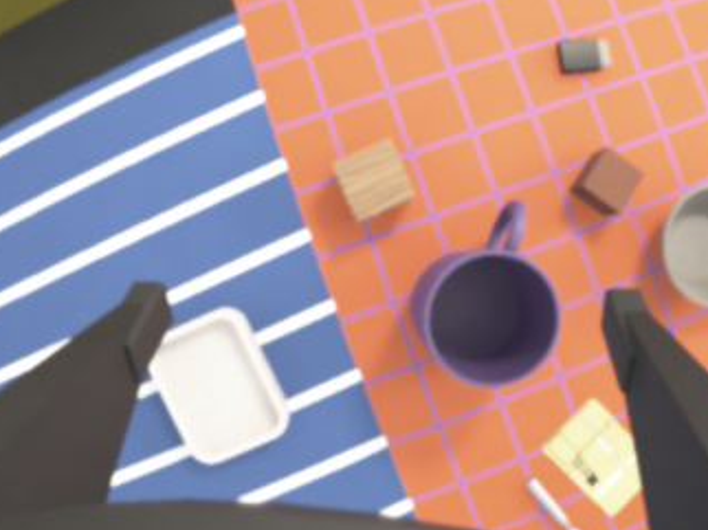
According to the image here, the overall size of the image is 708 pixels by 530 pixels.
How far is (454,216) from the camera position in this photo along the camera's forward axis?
495mm

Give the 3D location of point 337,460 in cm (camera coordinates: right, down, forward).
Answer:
(-1.4, 14.3, 49.9)

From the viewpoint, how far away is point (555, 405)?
0.497 metres

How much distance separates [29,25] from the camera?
1.431 metres

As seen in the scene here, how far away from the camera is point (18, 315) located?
49.7 cm

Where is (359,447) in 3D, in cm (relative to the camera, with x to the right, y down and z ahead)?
(0.2, 13.3, 49.9)

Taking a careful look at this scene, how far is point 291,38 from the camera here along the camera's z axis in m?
0.493

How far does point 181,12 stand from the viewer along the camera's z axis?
1430 mm

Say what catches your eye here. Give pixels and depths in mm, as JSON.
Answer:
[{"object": "tray", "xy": [218, 385], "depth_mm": 495}, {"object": "cube", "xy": [374, 181], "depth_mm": 453}, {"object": "plug", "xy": [581, 56], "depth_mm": 482}, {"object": "card", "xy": [596, 456], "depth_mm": 497}, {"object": "mug", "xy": [489, 308], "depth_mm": 492}]

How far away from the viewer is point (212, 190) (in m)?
0.496

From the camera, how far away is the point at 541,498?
490mm
